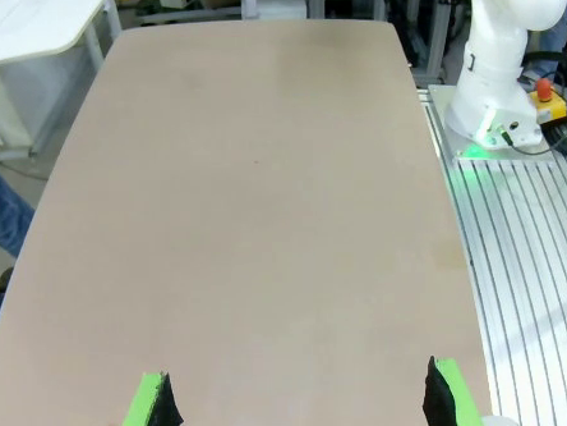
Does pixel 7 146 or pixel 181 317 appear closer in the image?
pixel 181 317

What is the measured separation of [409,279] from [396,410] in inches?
6.46

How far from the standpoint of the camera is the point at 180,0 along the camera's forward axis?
2467 millimetres

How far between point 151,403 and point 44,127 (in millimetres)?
2471

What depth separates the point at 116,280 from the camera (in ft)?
1.81

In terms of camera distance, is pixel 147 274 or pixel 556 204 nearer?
pixel 147 274

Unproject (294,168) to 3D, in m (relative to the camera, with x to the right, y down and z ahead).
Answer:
(0.016, -0.065, 0.668)

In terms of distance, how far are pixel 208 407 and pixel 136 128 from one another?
18.85 inches

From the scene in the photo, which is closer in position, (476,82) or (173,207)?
(173,207)

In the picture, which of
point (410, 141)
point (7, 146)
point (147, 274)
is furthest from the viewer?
point (7, 146)

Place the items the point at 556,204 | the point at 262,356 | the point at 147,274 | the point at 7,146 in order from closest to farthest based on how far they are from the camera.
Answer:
the point at 262,356
the point at 147,274
the point at 556,204
the point at 7,146

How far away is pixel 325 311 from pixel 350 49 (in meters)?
0.57

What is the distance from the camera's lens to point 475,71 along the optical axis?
80.9 centimetres

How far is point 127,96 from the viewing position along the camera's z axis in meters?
0.80

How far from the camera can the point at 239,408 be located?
17.78 inches

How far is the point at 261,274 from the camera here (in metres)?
0.56

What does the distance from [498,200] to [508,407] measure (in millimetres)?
392

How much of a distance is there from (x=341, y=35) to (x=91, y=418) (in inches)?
32.52

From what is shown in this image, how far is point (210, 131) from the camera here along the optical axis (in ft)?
2.38

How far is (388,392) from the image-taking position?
18.10 inches

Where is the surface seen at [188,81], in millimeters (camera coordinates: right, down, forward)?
(-172, -244, 818)

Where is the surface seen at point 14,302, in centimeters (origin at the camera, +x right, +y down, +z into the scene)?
(-35.6, 11.5, 53.4)

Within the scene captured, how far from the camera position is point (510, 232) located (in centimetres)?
76.4
